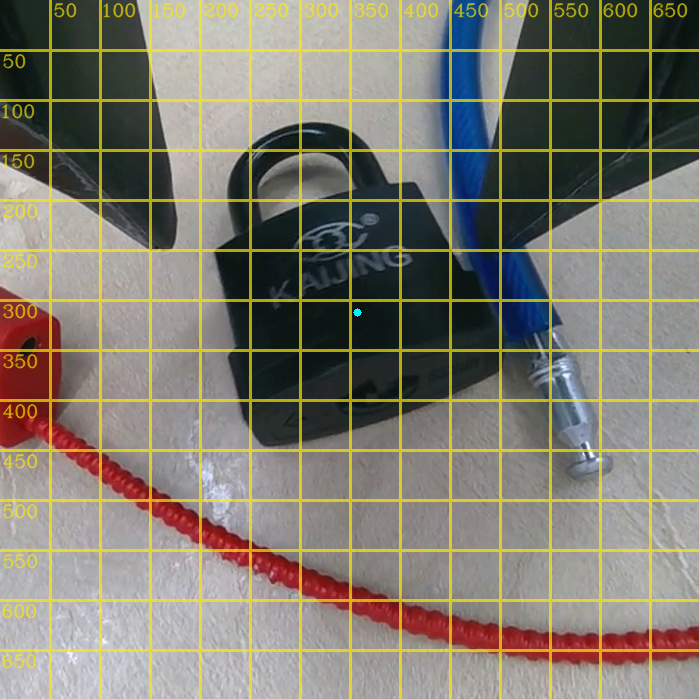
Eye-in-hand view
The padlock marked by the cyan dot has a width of 4.9 centimeters.
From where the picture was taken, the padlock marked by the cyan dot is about 12.6 centimeters away.
